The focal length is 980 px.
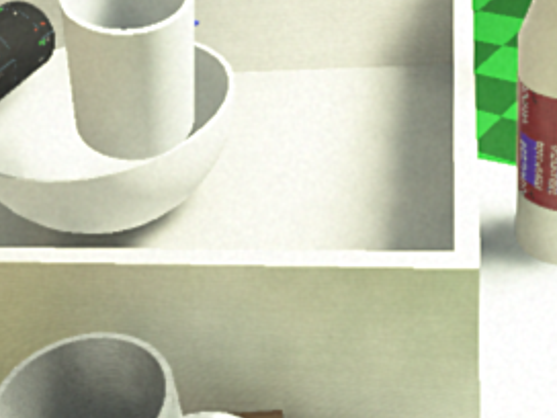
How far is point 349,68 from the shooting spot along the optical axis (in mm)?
820

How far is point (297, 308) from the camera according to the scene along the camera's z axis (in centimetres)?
45.7

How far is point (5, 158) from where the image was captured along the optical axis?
701 mm

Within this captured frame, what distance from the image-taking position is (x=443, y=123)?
73.5cm

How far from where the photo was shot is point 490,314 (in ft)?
1.889

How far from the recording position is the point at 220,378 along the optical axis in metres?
0.494

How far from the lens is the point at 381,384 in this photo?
0.479m
